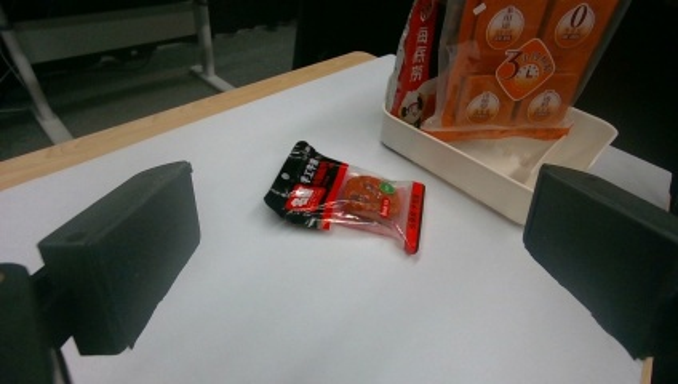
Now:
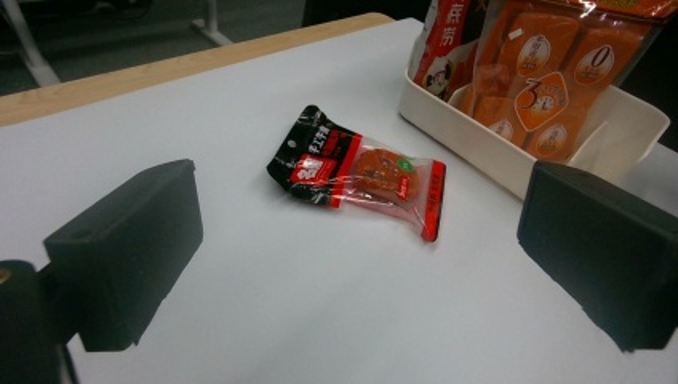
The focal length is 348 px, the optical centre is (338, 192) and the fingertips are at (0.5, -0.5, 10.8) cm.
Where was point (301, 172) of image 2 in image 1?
[295, 201]
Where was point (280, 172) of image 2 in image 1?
[276, 201]
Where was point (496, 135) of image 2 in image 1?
[470, 156]
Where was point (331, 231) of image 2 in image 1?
[323, 250]
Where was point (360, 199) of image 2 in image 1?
[348, 220]
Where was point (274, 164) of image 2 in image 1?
[270, 195]
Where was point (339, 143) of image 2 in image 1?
[328, 172]
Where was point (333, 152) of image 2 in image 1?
[322, 181]
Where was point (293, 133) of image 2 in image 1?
[286, 167]
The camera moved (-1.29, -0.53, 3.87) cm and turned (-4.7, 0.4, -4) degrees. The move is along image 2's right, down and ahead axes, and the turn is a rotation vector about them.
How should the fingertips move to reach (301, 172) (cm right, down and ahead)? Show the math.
In image 1: (295, 201)
Lens distortion: small
With the camera's turn undone = (295, 201) rotated by (4.7, -0.4, 4) degrees = (293, 169)
Parallax in x = 293 - 301 = -8 px, too small to triangulate
Estimated depth: about 29.9 cm
Right of the camera = (x - centre x) * depth / focal length = (301 - 338) * 29.9 / 348 = -3.2 cm
Down from the camera = (y - centre y) * depth / focal length = (172 - 192) * 29.9 / 348 = -1.7 cm
Offset = (right, down, depth) - fingertips = (-3.2, -1.7, 29.9) - (0.5, -0.5, 10.8) = (-3.7, -1.2, 19.1) cm
If I closed now, would that point be between the fingertips? no
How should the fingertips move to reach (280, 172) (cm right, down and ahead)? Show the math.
In image 1: (276, 201)
Lens distortion: small
With the camera's turn undone = (276, 201) rotated by (4.7, -0.4, 4) degrees = (274, 168)
Parallax in x = 274 - 280 = -6 px, too small to triangulate
Estimated depth: about 28.9 cm
Right of the camera = (x - centre x) * depth / focal length = (280 - 338) * 28.9 / 348 = -4.8 cm
Down from the camera = (y - centre y) * depth / focal length = (172 - 192) * 28.9 / 348 = -1.7 cm
Offset = (right, down, depth) - fingertips = (-4.8, -1.7, 28.9) - (0.5, -0.5, 10.8) = (-5.3, -1.2, 18.1) cm
If I closed now, would that point be between the fingertips? no
